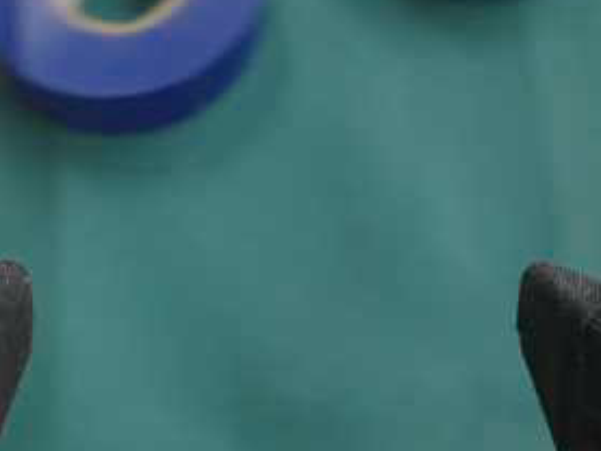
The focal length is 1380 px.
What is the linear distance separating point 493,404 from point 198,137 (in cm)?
10.2

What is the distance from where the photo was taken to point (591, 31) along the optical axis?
371 mm

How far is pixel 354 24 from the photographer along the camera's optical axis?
0.372 m

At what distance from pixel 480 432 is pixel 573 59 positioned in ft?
0.353

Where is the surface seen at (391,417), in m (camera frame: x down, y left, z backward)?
(0.044, -0.021, -0.320)

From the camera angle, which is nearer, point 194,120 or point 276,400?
point 276,400

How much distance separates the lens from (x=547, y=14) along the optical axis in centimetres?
37.3

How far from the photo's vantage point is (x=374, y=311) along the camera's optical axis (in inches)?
13.11

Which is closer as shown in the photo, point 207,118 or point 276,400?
point 276,400

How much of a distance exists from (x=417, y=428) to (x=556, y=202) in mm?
70

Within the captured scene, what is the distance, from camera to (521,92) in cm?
36.2

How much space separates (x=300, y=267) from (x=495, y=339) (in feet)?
0.164

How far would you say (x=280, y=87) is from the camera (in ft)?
1.192

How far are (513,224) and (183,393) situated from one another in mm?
92

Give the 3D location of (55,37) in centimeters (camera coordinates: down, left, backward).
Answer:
(-4.8, 6.2, -34.9)

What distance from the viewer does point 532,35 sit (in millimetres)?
370

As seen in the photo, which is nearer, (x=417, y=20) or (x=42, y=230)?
(x=42, y=230)

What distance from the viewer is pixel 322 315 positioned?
33.3cm

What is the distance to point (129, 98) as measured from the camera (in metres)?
0.343

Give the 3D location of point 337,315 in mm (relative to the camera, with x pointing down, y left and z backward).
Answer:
(22, -9, -332)

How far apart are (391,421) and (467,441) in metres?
0.018
